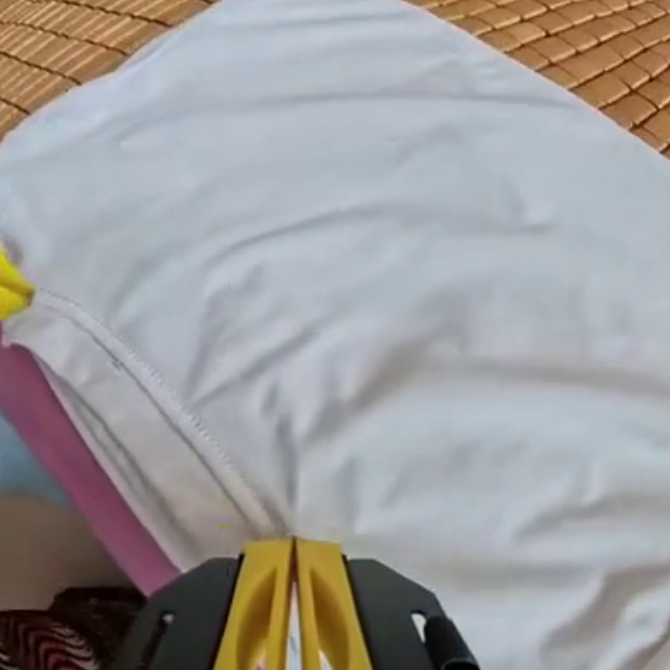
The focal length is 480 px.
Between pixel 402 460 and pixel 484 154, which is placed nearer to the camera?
pixel 402 460

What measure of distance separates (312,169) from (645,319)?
0.538 ft

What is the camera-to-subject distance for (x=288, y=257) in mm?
218

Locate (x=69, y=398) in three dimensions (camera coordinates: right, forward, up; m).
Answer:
(-0.119, 0.201, -0.021)

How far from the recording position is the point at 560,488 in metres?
0.171

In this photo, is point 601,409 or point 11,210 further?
point 11,210

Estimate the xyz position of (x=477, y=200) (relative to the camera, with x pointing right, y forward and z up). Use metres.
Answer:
(0.066, 0.230, 0.066)

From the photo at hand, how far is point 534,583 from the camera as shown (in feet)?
0.509

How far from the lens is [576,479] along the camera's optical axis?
0.567 feet

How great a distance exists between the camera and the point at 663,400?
0.613 ft

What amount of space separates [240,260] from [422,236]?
79 mm

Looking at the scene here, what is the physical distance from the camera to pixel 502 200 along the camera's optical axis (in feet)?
0.758

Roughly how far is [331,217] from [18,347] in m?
0.172

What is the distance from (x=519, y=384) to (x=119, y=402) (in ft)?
0.542

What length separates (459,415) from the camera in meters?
0.184

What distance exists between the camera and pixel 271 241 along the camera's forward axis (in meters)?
0.222

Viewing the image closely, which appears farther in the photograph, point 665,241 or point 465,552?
point 665,241

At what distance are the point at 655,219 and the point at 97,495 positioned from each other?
30.6 cm

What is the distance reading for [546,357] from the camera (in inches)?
7.69

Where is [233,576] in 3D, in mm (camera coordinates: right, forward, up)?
(-21, 91, -49)

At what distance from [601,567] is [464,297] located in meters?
0.121
